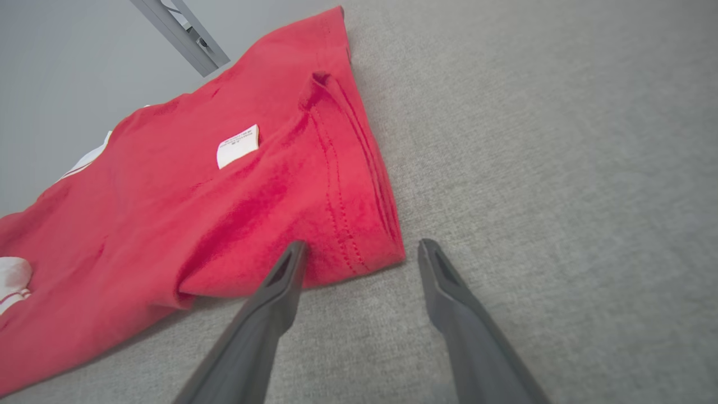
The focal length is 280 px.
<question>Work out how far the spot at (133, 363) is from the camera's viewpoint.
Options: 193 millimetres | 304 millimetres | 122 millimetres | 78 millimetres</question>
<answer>122 millimetres</answer>
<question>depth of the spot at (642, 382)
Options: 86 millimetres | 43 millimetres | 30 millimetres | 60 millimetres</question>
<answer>60 millimetres</answer>
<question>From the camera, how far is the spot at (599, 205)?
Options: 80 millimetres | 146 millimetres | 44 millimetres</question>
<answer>80 millimetres</answer>
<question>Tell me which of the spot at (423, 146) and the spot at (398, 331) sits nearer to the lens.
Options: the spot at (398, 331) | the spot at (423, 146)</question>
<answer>the spot at (398, 331)</answer>
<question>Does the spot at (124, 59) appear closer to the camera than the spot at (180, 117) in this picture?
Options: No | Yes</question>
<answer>No</answer>
